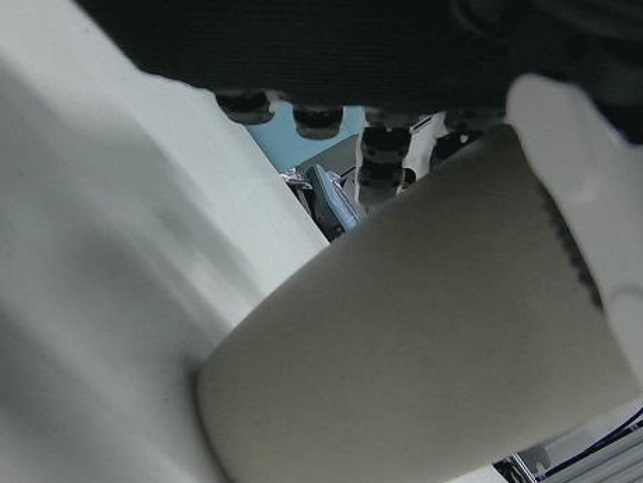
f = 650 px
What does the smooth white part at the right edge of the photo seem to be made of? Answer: Plastic
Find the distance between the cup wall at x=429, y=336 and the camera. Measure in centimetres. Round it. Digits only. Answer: 13
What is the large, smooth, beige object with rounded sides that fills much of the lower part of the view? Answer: It looks like a cup.
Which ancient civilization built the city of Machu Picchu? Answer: Machu Picchu was built by the Inca.
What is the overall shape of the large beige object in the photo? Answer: A tapered cylinder
